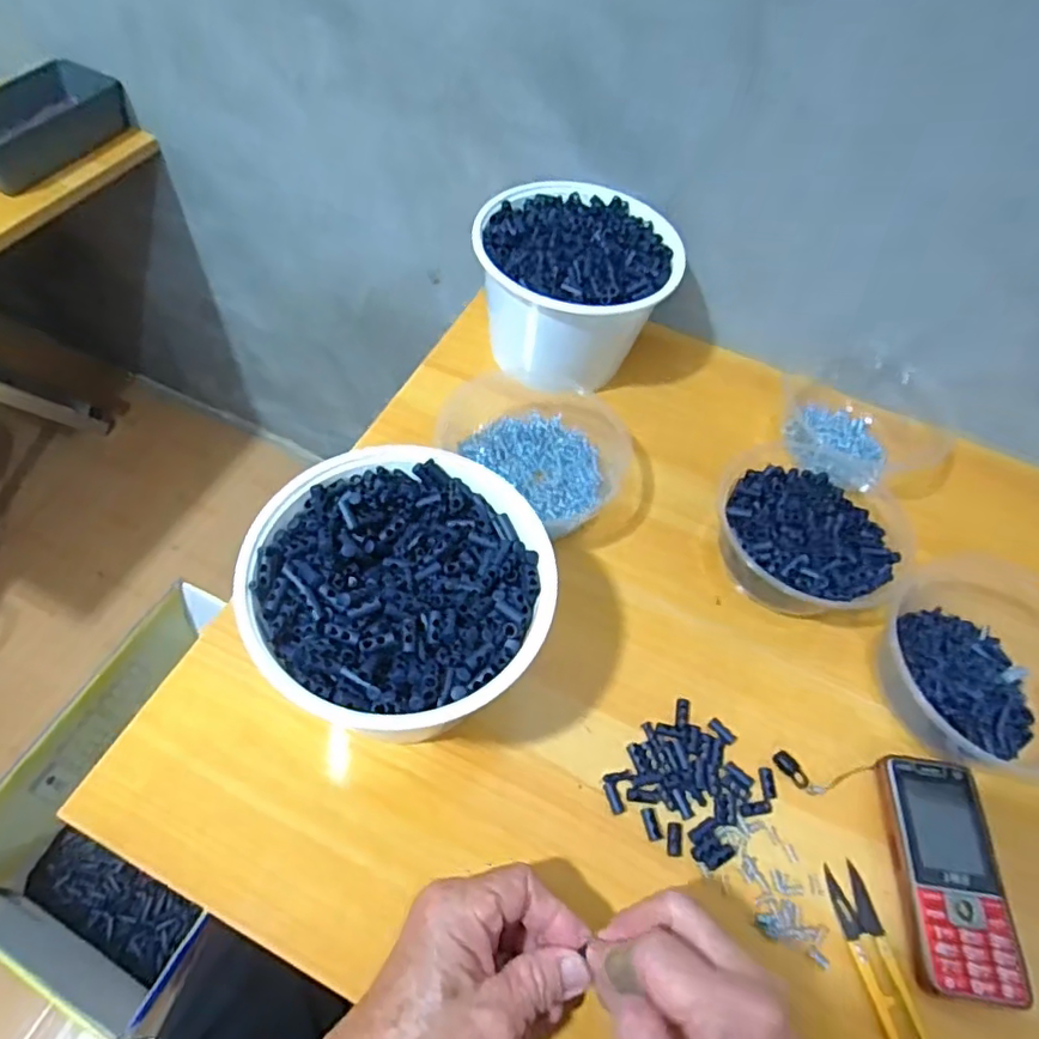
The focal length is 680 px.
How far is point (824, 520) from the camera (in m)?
0.482
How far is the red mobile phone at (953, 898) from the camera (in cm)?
40.2
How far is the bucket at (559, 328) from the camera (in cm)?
59.7
